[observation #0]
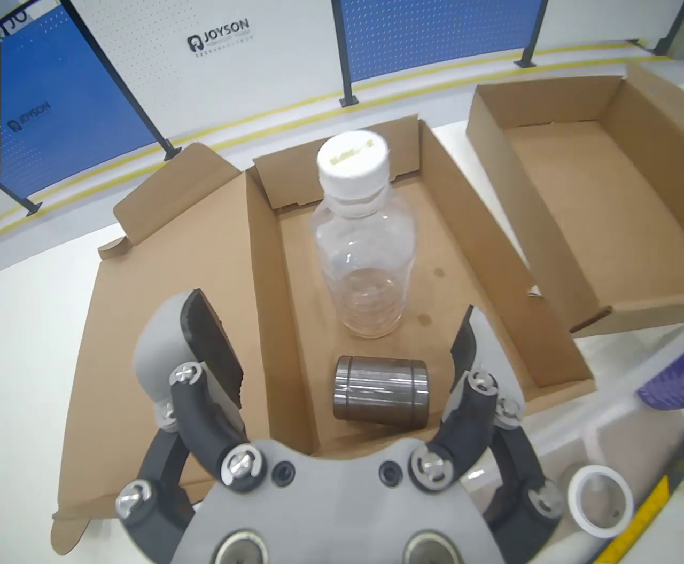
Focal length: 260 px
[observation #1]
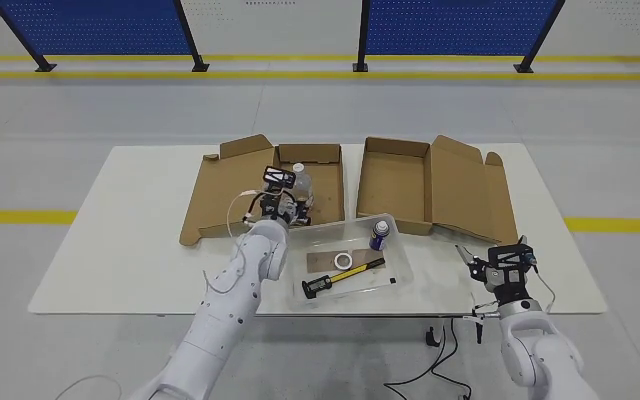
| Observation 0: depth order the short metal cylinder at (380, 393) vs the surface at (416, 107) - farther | The surface at (416, 107) |
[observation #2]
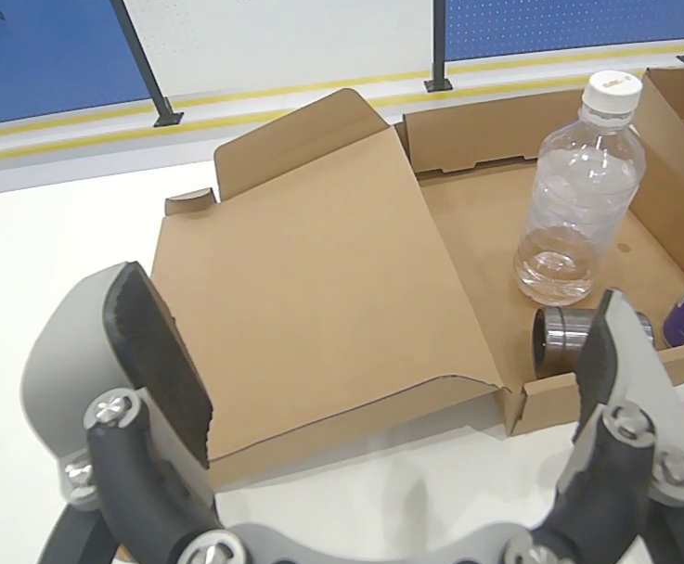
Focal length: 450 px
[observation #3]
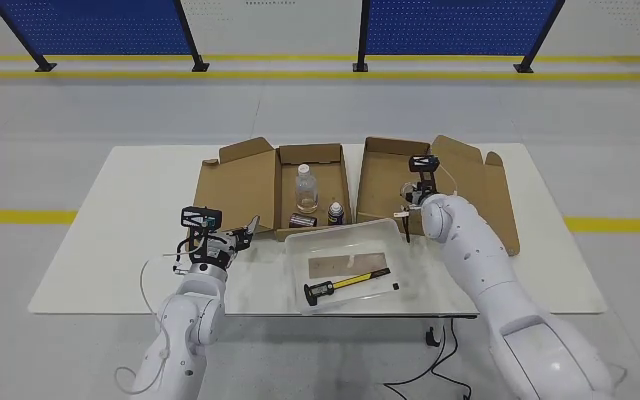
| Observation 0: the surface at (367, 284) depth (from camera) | 0.15 m |
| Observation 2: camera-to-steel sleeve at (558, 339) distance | 0.29 m |
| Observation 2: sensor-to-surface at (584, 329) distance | 0.28 m |
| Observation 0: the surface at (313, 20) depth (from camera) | 1.46 m |
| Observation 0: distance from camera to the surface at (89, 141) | 1.75 m |
